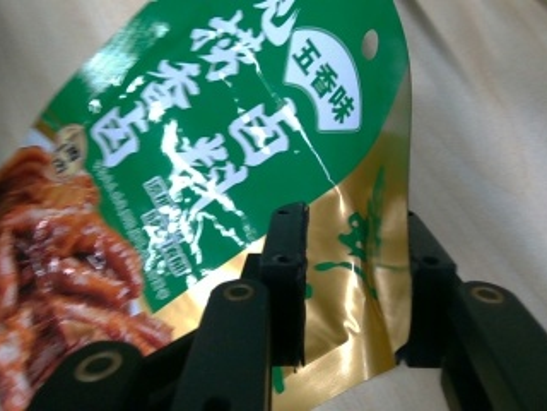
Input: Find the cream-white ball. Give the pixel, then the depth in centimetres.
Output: I can't answer that: there isn't a cream-white ball in the photo.
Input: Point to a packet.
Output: (224, 144)
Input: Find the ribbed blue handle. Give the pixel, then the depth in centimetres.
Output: I can't answer that: there isn't a ribbed blue handle in the photo.
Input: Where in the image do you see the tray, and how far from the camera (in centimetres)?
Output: No tray in view, so I can't say.
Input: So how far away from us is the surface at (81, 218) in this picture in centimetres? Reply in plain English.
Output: About 15.6 centimeters from the camera.
